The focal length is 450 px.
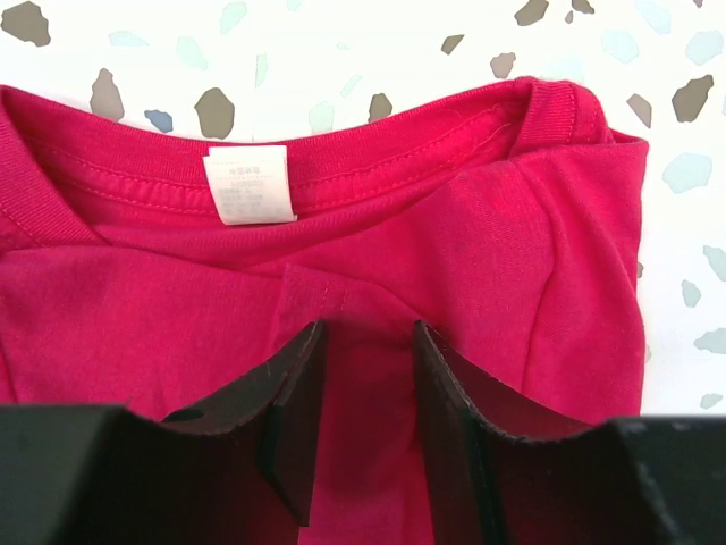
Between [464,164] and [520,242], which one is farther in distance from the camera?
[464,164]

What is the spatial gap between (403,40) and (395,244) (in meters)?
0.077

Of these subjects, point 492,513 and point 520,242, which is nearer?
point 492,513

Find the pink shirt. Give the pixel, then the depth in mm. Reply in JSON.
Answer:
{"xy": [477, 216], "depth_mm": 136}

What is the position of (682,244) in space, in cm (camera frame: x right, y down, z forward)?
(11.5, -1.3, 16.4)

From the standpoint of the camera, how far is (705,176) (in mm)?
165

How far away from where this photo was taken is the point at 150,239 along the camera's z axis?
6.01 inches

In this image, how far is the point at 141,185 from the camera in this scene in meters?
0.158

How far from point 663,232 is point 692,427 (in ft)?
0.520

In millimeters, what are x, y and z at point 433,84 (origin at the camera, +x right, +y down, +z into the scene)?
(23, -72, 164)

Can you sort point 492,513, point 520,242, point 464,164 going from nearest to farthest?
point 492,513 < point 520,242 < point 464,164

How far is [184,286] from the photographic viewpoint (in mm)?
152

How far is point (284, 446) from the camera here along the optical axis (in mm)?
79

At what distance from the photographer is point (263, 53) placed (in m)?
0.164

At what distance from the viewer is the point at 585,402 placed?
0.157 meters

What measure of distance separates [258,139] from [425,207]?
0.068 meters

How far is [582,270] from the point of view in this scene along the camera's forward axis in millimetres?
149

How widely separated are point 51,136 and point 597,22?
0.665 ft
